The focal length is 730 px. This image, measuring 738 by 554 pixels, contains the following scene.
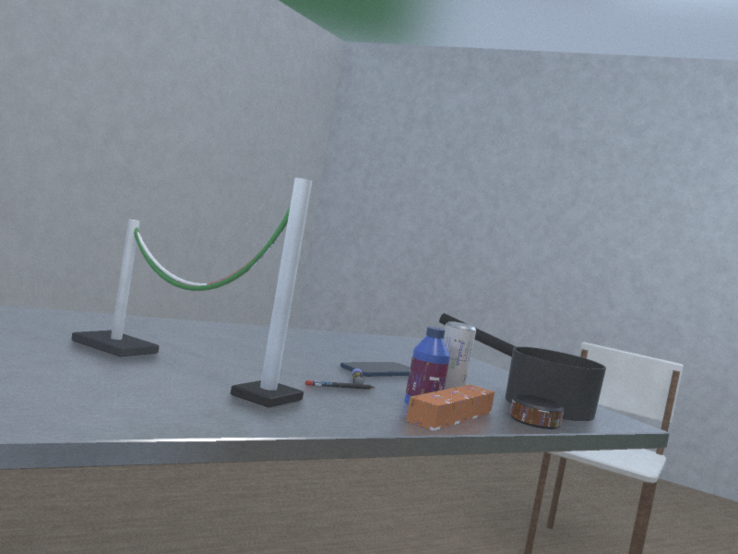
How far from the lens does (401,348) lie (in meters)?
1.731

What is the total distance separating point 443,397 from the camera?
43.50 inches

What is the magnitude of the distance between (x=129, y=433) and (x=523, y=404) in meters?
0.641

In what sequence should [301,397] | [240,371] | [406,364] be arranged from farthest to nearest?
[406,364]
[240,371]
[301,397]

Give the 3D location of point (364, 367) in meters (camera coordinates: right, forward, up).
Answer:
(-0.008, 1.379, -0.172)

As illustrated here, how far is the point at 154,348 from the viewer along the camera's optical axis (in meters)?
1.223

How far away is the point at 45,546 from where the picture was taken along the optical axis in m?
2.346

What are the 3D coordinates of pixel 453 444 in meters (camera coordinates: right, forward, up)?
(0.121, 1.048, -0.241)

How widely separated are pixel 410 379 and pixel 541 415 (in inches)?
8.63

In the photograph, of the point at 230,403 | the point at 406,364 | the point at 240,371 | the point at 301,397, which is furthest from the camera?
the point at 406,364

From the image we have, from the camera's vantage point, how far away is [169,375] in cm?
110.2

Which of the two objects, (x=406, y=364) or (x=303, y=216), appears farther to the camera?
(x=406, y=364)

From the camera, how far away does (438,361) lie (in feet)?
3.835

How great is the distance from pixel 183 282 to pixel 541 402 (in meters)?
0.620

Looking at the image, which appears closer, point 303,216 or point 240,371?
point 303,216

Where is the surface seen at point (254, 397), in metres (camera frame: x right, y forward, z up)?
(-0.163, 1.031, -0.170)

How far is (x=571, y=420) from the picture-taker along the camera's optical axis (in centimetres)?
127.9

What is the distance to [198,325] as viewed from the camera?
5.129 feet

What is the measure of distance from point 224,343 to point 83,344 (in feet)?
0.940

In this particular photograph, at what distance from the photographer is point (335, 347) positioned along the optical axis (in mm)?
1587

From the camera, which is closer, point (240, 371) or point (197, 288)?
point (197, 288)

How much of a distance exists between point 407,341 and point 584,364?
21.98 inches

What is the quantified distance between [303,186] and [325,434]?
348 millimetres
